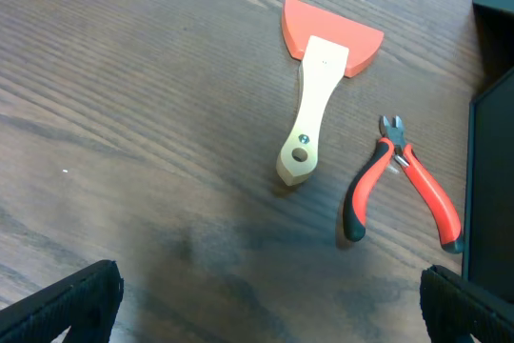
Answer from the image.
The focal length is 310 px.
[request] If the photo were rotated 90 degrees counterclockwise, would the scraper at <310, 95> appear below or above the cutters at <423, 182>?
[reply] below
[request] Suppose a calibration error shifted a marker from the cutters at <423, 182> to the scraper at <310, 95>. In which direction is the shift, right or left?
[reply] left
